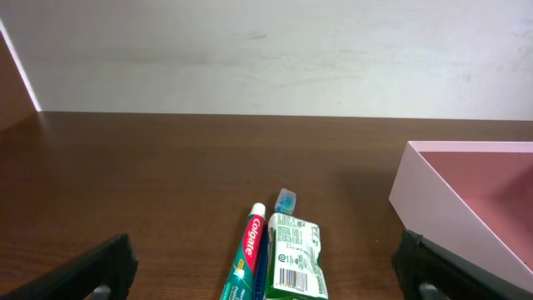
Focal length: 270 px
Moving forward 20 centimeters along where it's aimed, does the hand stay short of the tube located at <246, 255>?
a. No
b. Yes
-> a. No
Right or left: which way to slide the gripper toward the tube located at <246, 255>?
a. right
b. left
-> b. left
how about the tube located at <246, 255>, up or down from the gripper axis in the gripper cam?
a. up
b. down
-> b. down
